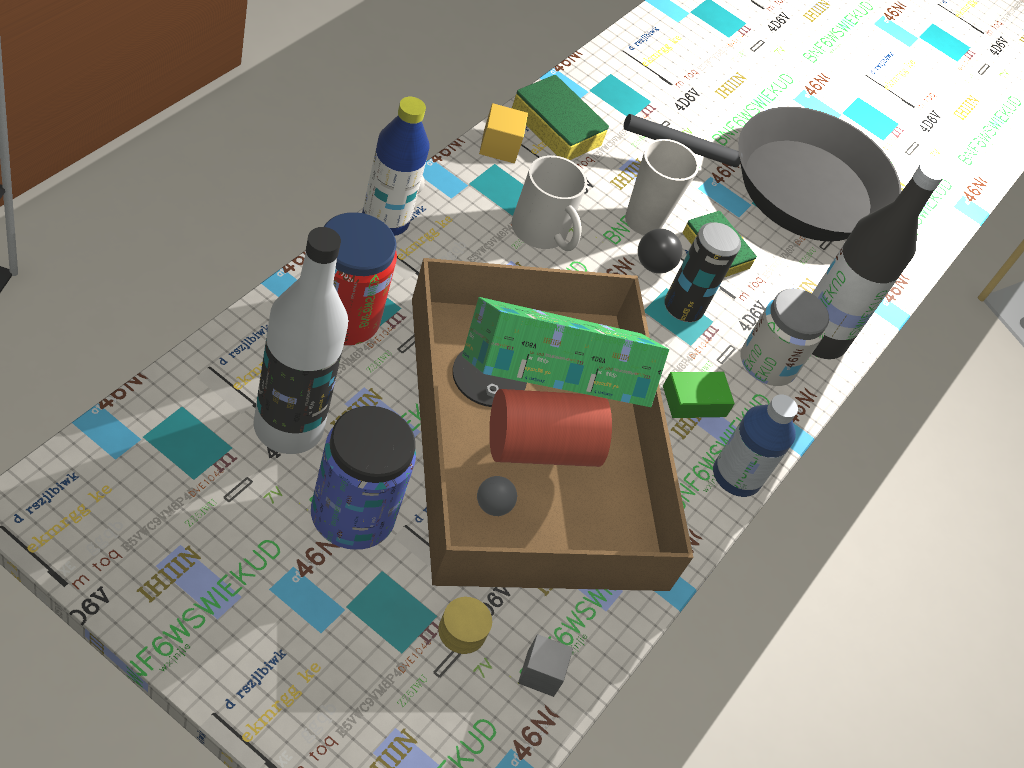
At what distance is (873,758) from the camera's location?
7.183 feet

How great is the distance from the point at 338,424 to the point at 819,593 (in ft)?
4.287

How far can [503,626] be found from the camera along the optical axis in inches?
54.31

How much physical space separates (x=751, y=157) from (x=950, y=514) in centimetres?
97.3

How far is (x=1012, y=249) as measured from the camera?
119.38 inches

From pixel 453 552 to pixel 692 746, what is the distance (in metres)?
0.951

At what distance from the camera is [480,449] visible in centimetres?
149.9

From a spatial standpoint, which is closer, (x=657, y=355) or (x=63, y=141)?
(x=657, y=355)

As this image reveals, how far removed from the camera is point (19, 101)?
2284mm

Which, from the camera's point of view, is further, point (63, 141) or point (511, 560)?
point (63, 141)

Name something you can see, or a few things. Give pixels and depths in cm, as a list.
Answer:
- jar (363, 477): 128.3 cm
- mug (550, 428): 141.6 cm

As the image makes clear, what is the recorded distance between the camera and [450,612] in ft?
4.407

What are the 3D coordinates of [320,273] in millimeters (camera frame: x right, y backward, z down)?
(-176, -1243, -102)

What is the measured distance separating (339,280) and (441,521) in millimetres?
288

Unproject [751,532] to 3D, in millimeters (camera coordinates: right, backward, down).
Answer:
(425, -2398, 263)

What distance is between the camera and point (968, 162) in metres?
2.022

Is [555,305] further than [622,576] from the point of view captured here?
Yes

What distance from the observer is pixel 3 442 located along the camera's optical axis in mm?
2153
